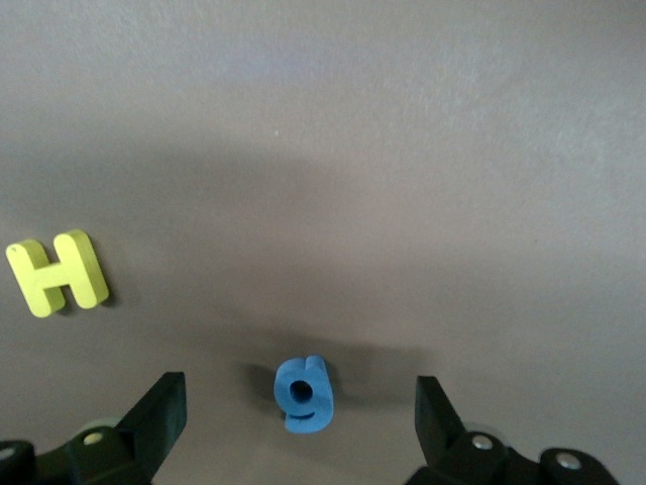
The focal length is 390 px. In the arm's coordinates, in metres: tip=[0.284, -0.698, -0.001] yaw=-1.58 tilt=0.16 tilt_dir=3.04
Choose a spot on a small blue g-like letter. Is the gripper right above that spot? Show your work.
Small blue g-like letter: at (303, 394)
Where the gripper would land: (301, 394)
Offset right in the image: about 0.001 m
Offset up in the image: about -0.003 m
Image right, in the arm's axes = (cos(yaw), sin(yaw)) = (cos(-1.58), sin(-1.58)) = (-0.009, -1.000)
Image up, in the arm's axes = (-sin(yaw), cos(yaw)) = (1.000, -0.009)
Move = offset right * image right + offset up * image up = 0.001 * (-0.009, -1.000) + (-0.003) * (1.000, -0.009) = (-0.003, -0.001) m
Target = tip + move = (0.284, -0.698) + (-0.003, -0.001) = (0.281, -0.699) m
Distance to move = sqrt((-0.003)^2 + (-0.001)^2) = 0.003 m
Lined up (within 0.02 m)? 0.003 < 0.02, so yes
